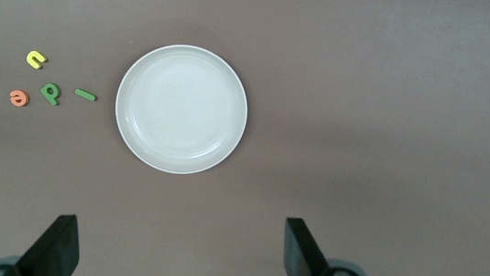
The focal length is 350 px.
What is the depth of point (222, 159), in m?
0.55
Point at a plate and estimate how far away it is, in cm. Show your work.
Location: (182, 105)
Endpoints: (115, 109), (246, 109)
Span in the image = 246 - 115 = 131 px
True span ≈ 19.8 cm
Depth = focal length × true span / span in the image = 350 × 19.8 / 131 = 52.9 cm
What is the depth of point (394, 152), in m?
0.56
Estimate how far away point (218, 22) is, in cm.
53.2
